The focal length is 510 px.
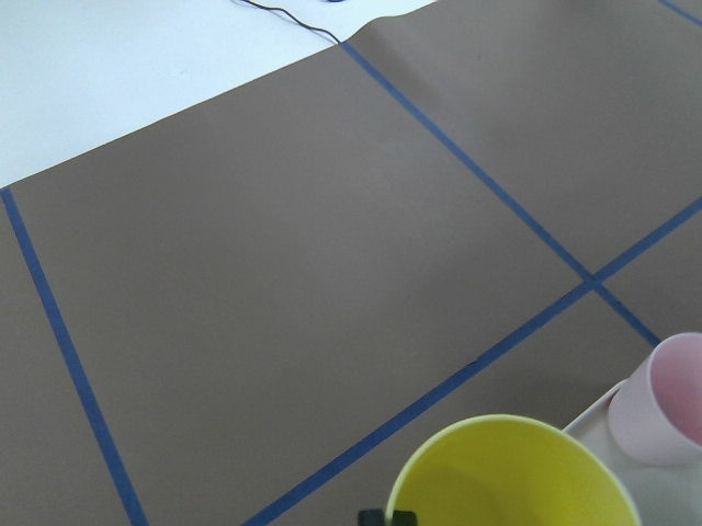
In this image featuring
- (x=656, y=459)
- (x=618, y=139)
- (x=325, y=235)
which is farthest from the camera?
(x=618, y=139)

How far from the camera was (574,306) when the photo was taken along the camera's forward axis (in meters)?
0.433

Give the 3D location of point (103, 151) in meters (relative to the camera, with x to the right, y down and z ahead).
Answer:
(-0.253, -0.117, 0.521)

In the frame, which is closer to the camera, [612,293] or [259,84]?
[612,293]

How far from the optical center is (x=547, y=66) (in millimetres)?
594

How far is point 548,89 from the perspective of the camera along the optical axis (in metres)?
0.573

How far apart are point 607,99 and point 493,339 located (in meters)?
0.333

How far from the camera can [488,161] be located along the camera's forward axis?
0.518 m

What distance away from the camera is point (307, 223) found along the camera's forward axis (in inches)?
18.77

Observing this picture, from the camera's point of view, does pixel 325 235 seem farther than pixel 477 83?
No

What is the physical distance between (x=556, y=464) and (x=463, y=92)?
454 mm

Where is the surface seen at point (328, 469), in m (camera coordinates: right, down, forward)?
(-0.017, 0.146, 0.366)

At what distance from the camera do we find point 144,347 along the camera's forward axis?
412 mm

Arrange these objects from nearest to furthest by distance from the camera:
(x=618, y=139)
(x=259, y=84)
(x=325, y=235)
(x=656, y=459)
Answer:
(x=656, y=459) → (x=325, y=235) → (x=618, y=139) → (x=259, y=84)

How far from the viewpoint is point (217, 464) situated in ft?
1.203

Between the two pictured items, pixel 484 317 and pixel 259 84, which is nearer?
pixel 484 317

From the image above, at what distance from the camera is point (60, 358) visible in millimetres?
406

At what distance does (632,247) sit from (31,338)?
1.725 feet

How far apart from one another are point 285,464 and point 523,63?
509 millimetres

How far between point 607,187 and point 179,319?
41.9 centimetres

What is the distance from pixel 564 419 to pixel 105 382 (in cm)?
35.3

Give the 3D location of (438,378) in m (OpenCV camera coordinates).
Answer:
(0.068, 0.088, 0.400)

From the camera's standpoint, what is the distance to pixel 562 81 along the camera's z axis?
0.580 meters
